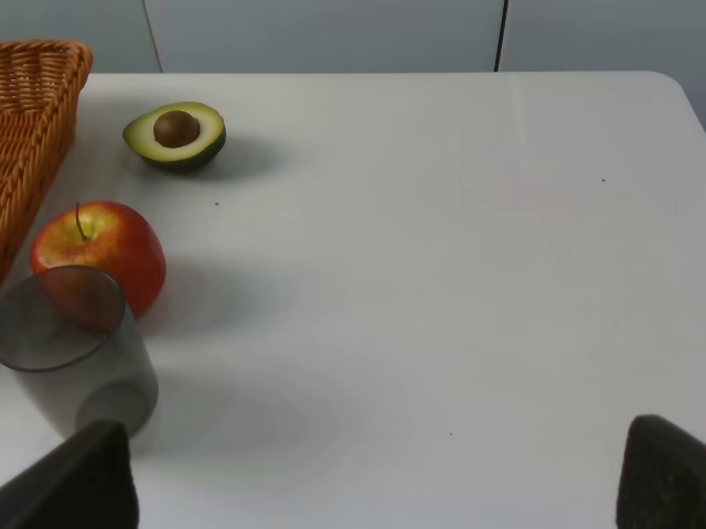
Identify whether the red apple is left or right of the gripper in the image.
Left
tcp to the red apple along the approach axis, how far
About 289 mm
